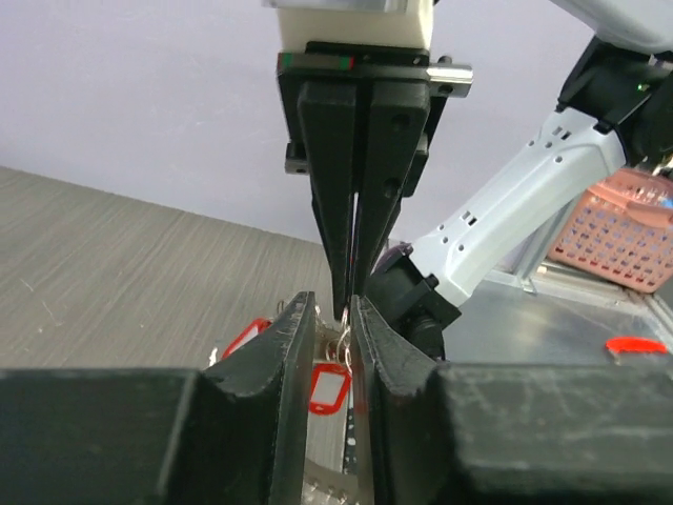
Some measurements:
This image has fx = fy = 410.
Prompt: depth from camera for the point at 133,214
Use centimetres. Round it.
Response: 63 centimetres

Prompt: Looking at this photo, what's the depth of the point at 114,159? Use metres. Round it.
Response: 0.70 metres

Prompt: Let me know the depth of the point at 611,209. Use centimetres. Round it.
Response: 72 centimetres

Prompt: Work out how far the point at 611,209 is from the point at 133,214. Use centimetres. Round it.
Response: 80 centimetres

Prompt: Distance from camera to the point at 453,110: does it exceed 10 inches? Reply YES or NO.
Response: YES

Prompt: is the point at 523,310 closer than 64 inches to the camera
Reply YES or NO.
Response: YES

